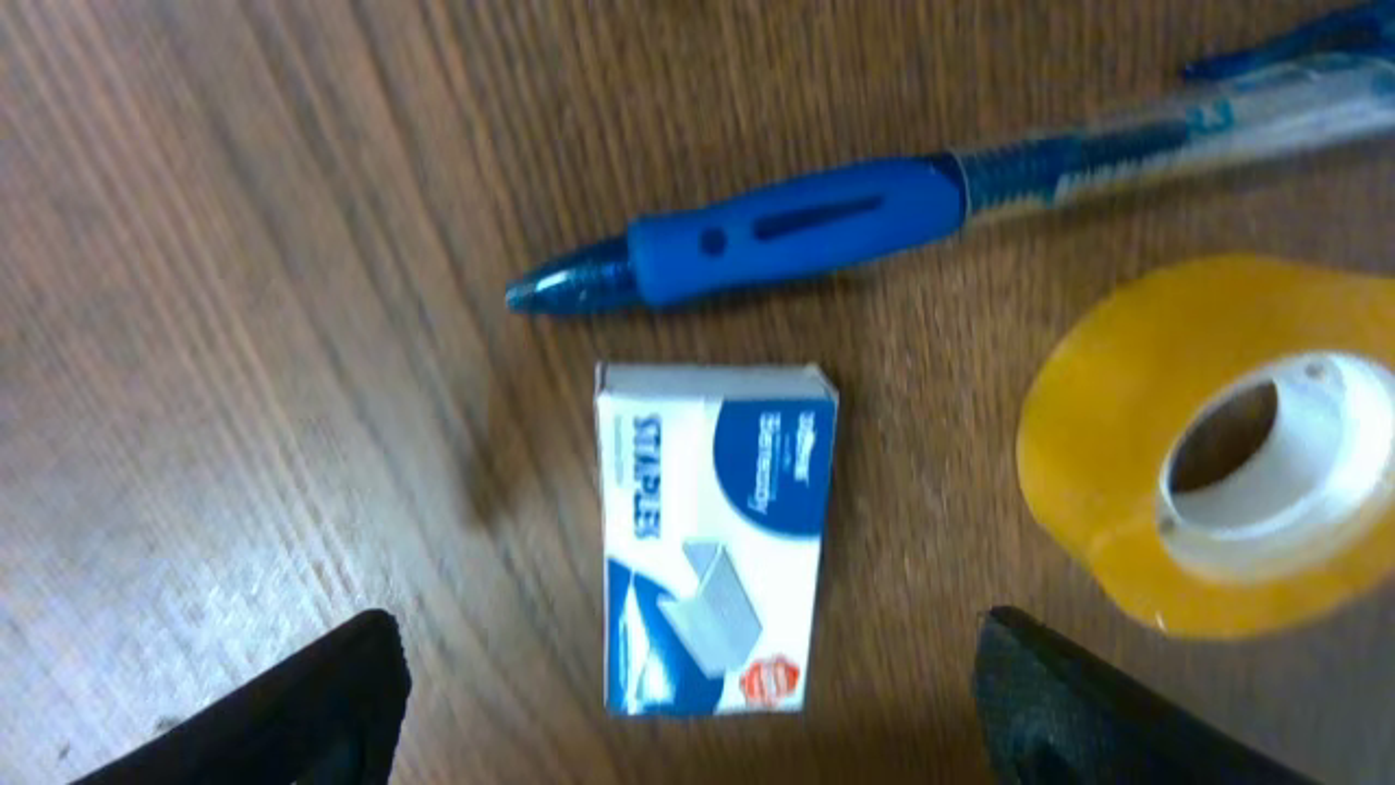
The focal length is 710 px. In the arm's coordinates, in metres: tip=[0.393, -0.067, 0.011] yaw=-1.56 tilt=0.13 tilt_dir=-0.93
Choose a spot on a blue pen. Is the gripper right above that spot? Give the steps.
Blue pen: pixel (1295, 97)
Where the gripper would land: (688, 618)
Gap right in the picture ≈ 0.078 m
Gap up in the picture ≈ 0.069 m
Picture right, in the arm's axes = (cos(yaw), sin(yaw)) = (cos(-1.56), sin(-1.56)) = (0.011, -1.000)
Picture up, in the arm's axes = (-sin(yaw), cos(yaw)) = (1.000, 0.011)
Move = gap right × picture right + gap up × picture up = 0.078 × (0.011, -1.000) + 0.069 × (1.000, 0.011) = (0.070, -0.077) m
Goal = tip + move = (0.393, -0.067) + (0.070, -0.077) = (0.463, -0.144) m
Distance to move = √(0.070² + (-0.077)²) = 0.104 m
Lined up (within 0.02 m)? 0.104 ≥ 0.02, so no
